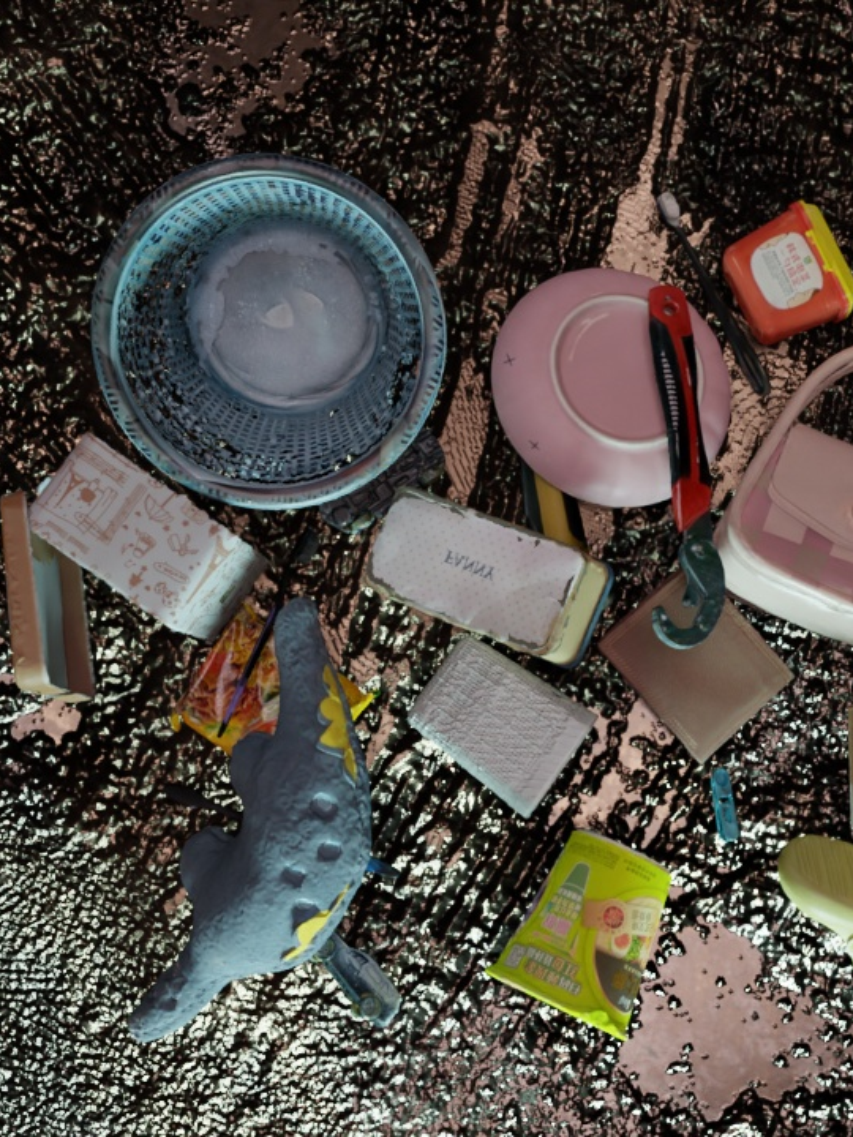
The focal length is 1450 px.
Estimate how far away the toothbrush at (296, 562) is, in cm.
106.7
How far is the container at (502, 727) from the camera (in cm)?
106.5
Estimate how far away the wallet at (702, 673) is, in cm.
110.3
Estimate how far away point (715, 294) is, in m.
1.13
